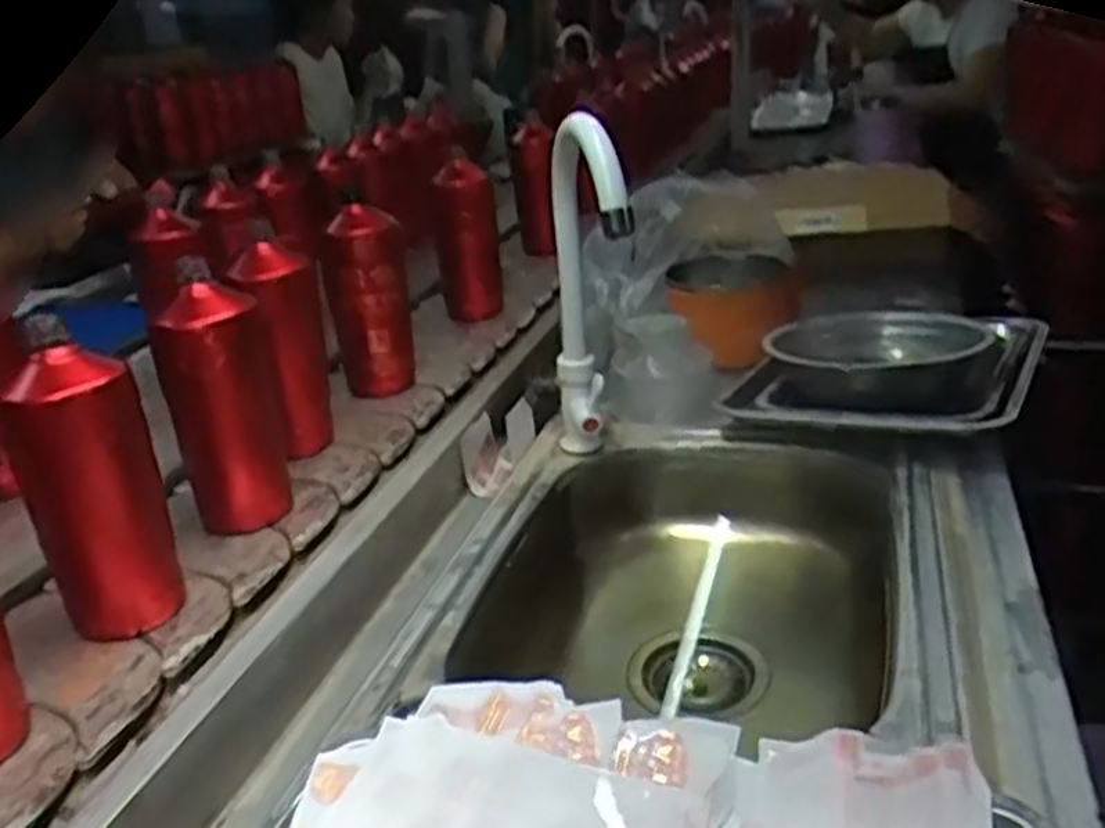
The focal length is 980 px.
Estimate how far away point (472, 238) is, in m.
1.19
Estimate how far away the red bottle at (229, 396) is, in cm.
77.2
